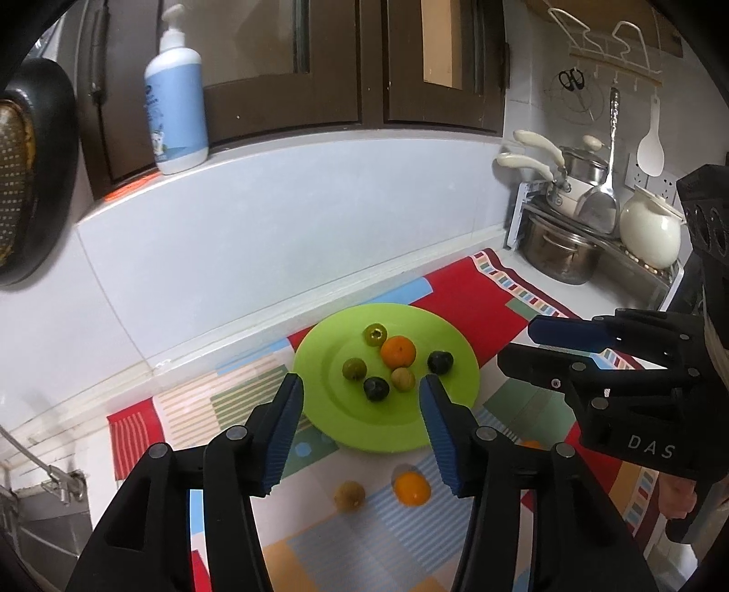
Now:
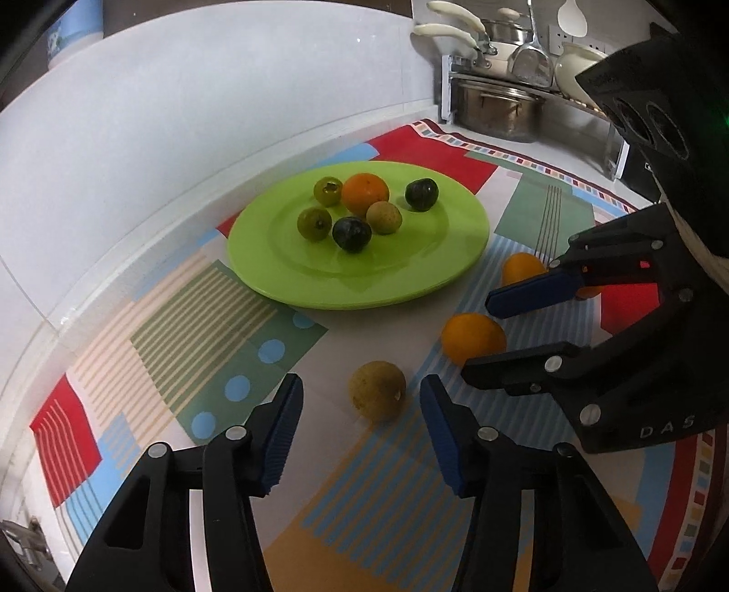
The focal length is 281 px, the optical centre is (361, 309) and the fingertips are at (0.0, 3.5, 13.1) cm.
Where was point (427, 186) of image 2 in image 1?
[445, 358]
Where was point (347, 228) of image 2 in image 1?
[372, 387]
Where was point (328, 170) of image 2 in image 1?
[383, 309]
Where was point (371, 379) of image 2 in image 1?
[345, 492]
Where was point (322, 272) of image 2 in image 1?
[347, 410]
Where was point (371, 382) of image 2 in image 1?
[344, 493]
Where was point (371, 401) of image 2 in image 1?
[341, 501]
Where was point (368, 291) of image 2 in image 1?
[372, 436]
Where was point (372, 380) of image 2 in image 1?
[345, 492]
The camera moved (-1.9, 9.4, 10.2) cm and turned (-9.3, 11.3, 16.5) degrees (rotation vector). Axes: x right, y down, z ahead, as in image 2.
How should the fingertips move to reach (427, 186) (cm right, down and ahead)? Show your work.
Match in image 1: (445, 358)
Lens distortion: too large to triangulate
Depth by eye ≈ 22.3 cm
Right of the camera ≈ 5.7 cm
Down from the camera ≈ -10.7 cm
Offset = (right, down, depth) − fingertips = (5.7, -10.7, 22.3) − (0.0, 3.5, 13.1) = (5.7, -14.2, 9.2) cm
Between the fingers? no
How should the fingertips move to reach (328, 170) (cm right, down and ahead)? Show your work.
Match in image 1: (383, 309)
Lens distortion: too large to triangulate
Depth by eye ≈ 28.6 cm
Right of the camera ≈ -3.8 cm
Down from the camera ≈ -15.6 cm
Offset = (right, down, depth) − fingertips = (-3.8, -15.6, 28.6) − (0.0, 3.5, 13.1) = (-3.8, -19.1, 15.5) cm
Between the fingers? no
